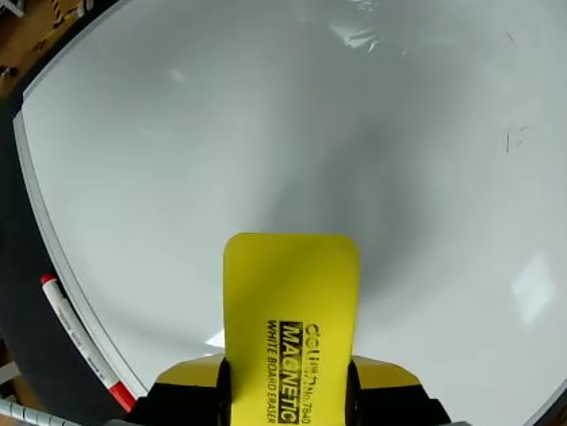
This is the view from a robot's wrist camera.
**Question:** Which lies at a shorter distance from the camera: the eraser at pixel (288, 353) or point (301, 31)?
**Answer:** eraser at pixel (288, 353)

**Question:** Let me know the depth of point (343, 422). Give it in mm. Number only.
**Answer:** 84

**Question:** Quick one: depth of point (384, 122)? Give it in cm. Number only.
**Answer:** 17.0

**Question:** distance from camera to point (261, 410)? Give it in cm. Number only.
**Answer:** 8.6

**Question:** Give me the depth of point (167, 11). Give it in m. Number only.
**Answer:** 0.185

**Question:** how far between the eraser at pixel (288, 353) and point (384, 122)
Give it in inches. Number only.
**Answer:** 5.8

